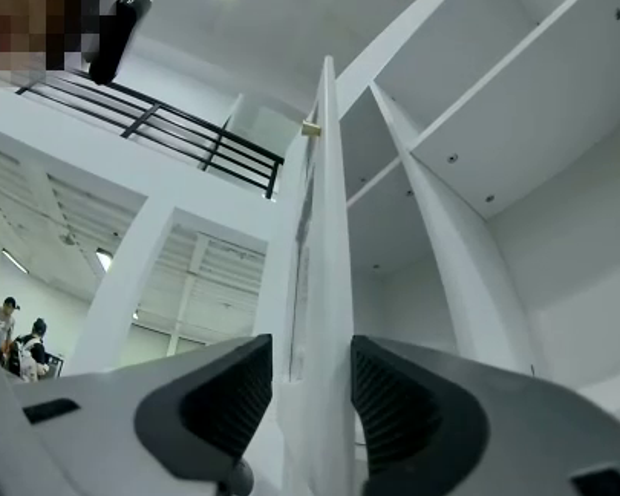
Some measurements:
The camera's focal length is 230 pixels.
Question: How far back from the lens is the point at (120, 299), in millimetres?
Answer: 1176

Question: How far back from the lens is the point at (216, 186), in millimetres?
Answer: 1951

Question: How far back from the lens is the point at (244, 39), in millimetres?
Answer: 2624

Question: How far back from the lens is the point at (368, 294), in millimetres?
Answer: 532

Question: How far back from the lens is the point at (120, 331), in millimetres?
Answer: 1116

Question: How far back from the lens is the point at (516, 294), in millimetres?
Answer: 302

